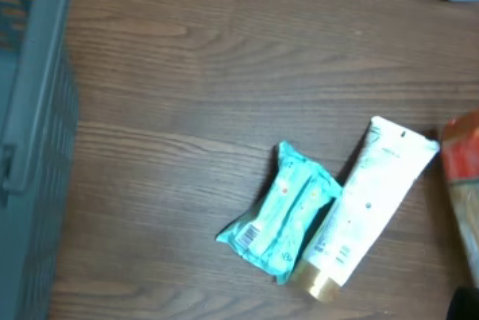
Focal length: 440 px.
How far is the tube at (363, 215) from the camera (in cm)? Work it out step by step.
Real size ≈ 20.4 cm
Endpoints: (320, 301), (407, 130)
Apparent size = sqrt((407 - 320)^2 + (301 - 130)^2) = 192 px
Distance = focal length * real size / apparent size = 440 * 20.4 / 192 = 46.8 cm
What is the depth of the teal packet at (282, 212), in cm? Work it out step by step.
Real size ≈ 12.3 cm
Endpoints: (249, 262), (316, 162)
Apparent size = sqrt((316 - 249)^2 + (262 - 162)^2) = 120 px
Distance = focal length * real size / apparent size = 440 * 12.3 / 120 = 45.1 cm
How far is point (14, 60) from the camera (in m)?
0.458
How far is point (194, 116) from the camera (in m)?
0.480
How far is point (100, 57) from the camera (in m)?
0.479
